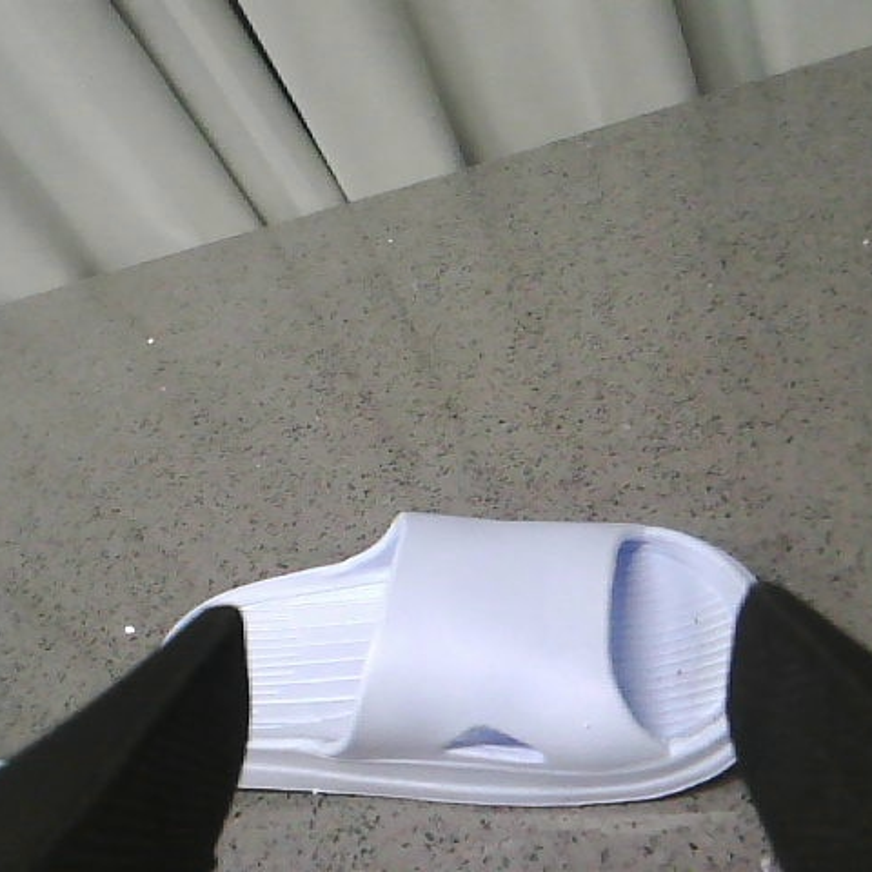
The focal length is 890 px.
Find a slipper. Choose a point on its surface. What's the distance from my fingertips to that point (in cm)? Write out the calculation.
Where the fingertips would meet: pixel (497, 658), depth: about 11.7 cm
Slipper: pixel (475, 662), depth: about 27.3 cm
Forward = object depth - fingertip depth = 27.3 - 11.7 = 15.6 cm
Right of the fingertips: about -0.6 cm
Down from the fingertips: about 4.3 cm
Total distance = sqrt(forward^2 + right^2 + down^2) = sqrt(15.6^2 + (-0.6)^2 + 4.3^2) = 16.2 cm
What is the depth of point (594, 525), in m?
0.314
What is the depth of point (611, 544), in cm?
30.2
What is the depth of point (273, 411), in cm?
50.4
